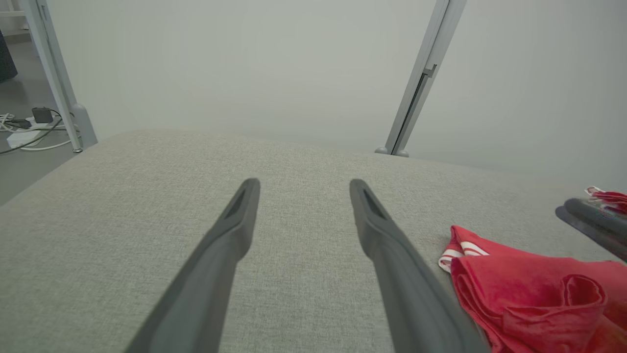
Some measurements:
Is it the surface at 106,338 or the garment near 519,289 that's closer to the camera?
That would be the surface at 106,338.

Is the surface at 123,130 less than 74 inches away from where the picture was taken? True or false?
true

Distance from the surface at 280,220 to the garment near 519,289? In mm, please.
That's roughly 229 millimetres.

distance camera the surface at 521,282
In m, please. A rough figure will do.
Roughly 0.20 metres.

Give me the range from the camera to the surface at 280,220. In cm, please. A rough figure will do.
That's 27 centimetres.

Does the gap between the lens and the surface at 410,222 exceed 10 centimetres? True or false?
true

